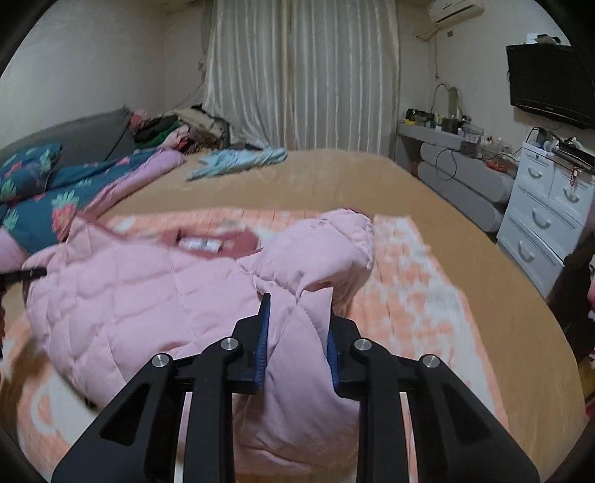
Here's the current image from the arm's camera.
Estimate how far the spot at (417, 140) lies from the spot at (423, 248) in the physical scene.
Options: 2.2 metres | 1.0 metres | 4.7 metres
2.2 metres

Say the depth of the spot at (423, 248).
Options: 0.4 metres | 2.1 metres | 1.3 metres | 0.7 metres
0.4 metres

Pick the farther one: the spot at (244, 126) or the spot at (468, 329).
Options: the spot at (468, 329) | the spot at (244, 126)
the spot at (244, 126)

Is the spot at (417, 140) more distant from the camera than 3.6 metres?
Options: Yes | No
No

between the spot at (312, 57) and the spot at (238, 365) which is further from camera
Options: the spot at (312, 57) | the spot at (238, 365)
the spot at (312, 57)

